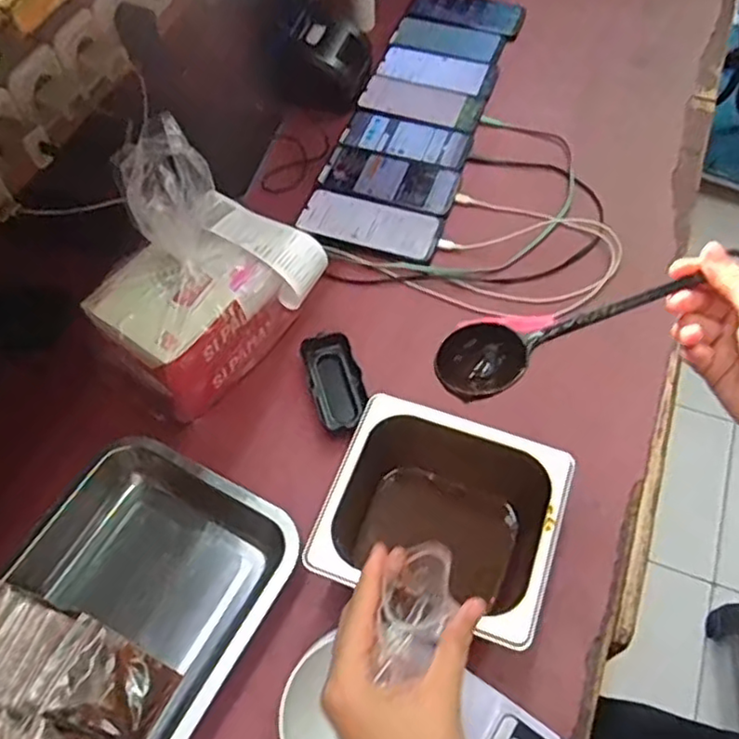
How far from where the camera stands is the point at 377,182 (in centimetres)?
83.0

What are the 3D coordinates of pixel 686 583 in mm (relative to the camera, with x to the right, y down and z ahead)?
(644, 435, 1338)

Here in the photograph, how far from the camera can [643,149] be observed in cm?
90.1

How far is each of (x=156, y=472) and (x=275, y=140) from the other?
463 mm

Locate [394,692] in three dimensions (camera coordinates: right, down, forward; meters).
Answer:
(0.012, 0.159, 0.317)

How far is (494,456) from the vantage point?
1.785ft

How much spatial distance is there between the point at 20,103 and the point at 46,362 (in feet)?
0.982

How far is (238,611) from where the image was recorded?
563mm

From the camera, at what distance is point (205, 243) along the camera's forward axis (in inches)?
23.54

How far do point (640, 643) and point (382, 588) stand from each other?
1194 millimetres

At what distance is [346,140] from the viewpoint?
876 millimetres

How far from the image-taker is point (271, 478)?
630mm

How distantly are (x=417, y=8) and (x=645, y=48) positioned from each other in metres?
0.351

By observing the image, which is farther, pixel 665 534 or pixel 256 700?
pixel 665 534

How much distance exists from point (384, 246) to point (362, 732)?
0.558 metres

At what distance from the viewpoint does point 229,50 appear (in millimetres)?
875

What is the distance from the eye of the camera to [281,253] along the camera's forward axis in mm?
614

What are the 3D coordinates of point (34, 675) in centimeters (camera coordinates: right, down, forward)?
(-25.7, 23.5, 49.0)

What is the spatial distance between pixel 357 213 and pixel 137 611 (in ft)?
1.636

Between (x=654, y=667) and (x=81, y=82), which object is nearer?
(x=81, y=82)

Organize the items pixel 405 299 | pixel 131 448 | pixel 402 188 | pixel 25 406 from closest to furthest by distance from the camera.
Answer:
pixel 131 448
pixel 25 406
pixel 405 299
pixel 402 188

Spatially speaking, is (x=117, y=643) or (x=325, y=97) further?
(x=325, y=97)

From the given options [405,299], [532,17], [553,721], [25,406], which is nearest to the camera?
[553,721]
